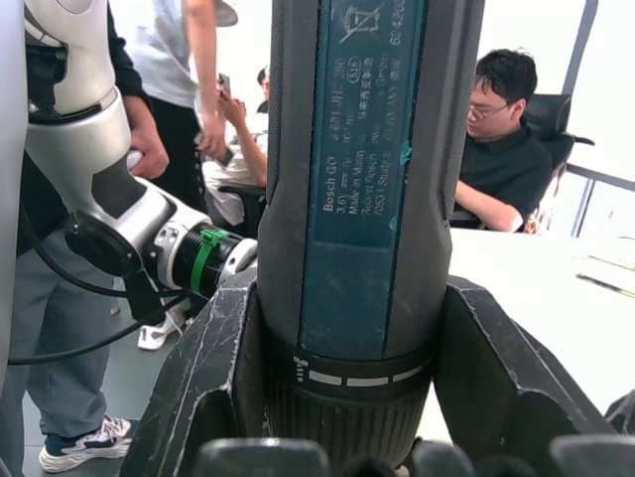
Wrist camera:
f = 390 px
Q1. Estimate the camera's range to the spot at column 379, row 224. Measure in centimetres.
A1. About 6.4 centimetres.

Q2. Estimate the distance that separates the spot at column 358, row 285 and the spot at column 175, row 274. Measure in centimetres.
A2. About 25.2 centimetres.

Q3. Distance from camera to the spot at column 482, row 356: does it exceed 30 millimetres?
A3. Yes.

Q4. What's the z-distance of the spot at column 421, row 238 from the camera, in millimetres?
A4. About 66 millimetres.

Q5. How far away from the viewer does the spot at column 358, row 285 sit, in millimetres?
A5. About 67 millimetres.

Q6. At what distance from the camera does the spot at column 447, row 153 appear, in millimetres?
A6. About 65 millimetres.

